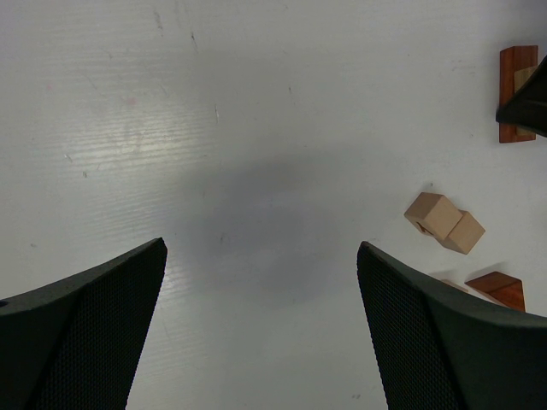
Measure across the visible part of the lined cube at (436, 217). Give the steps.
Real span ≈ 4.2 cm
Opposite edges: (415, 200), (452, 230)
Span in the image = √((452 − 415)² + (230 − 200)²) = 48 px
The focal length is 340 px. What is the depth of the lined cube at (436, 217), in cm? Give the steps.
Depth = focal length × real span ÷ span in the image = 340 × 4.2 ÷ 48 = 29.8 cm
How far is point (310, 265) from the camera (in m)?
0.303
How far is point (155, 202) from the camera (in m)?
0.266
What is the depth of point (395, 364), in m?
0.101
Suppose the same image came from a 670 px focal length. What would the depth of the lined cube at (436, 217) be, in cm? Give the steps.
Depth = focal length × real span ÷ span in the image = 670 × 4.2 ÷ 48 = 58.6 cm
